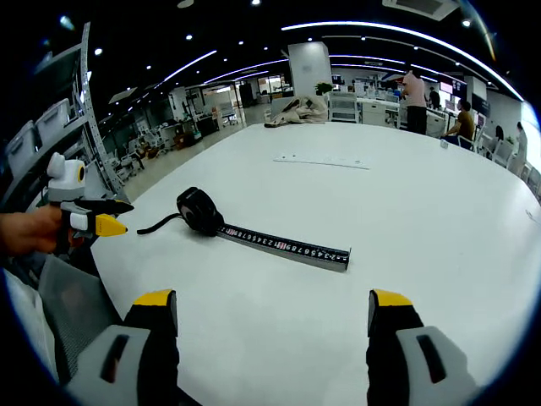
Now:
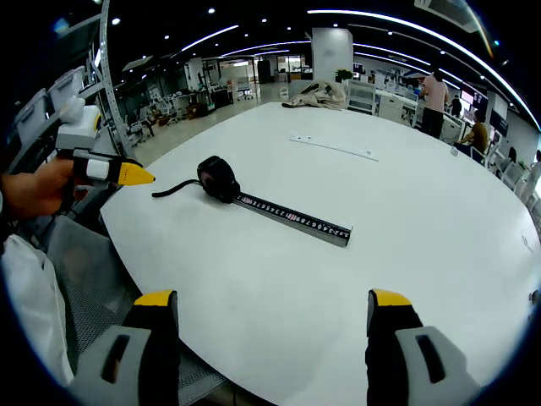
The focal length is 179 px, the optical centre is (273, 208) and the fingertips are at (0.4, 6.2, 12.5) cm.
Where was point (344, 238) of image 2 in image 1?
[342, 262]
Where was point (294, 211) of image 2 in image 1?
[283, 239]
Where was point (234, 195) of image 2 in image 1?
[218, 228]
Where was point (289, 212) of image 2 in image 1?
[278, 241]
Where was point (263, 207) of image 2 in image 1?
[249, 238]
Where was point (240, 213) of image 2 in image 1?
[226, 246]
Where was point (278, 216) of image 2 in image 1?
[266, 246]
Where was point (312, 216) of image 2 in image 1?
[304, 243]
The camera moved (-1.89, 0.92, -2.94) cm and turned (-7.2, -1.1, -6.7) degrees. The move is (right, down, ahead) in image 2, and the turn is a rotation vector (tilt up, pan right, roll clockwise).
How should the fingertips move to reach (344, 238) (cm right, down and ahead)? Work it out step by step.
Match in image 1: (342, 262)
Lens distortion: small
Corrected for the turn = (342, 262) rotated by (7.2, 1.1, 6.7) degrees = (338, 246)
Shift in y = 246 − 238 = 8 px, too small to triangulate
Estimated depth ≈ 26.0 cm
Right of the camera ≈ 10.9 cm
Down from the camera ≈ 4.6 cm
From the fingertips = (right, down, depth) − fingertips = (10.9, 4.6, 26.0) − (0.4, 6.2, 12.5) = (10.5, -1.6, 13.5) cm
Between the fingers? no
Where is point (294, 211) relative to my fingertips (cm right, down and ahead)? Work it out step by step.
Match in image 1: (283, 239)
Lens distortion: small
Corrected for the turn = (283, 239) rotated by (7.2, 1.1, 6.7) degrees = (284, 217)
Shift in x = 284 − 294 = -10 px
Pixels from centre = 284 − 273 = 11 px
Depth = (focal length × move right − pixels from centre × move ahead) / shift = (179 × (-1.89) − 11 × (-2.94)) / (-10) = (-338.31 − (-32.34)) / (-10) = -305.97 / (-10) = 30.6 cm
Right of the camera = (x − centre x) × depth / focal length = (294 − 273) × 30.6 / 179 = 3.6 cm
Down from the camera = (y − centre y) × depth / focal length = (211 − 208) × 30.6 / 179 = 0.5 cm
From the fingertips = (right, down, depth) − fingertips = (3.6, 0.5, 30.6) − (0.4, 6.2, 12.5) = (3.2, -5.7, 18.1) cm
Between the fingers? no
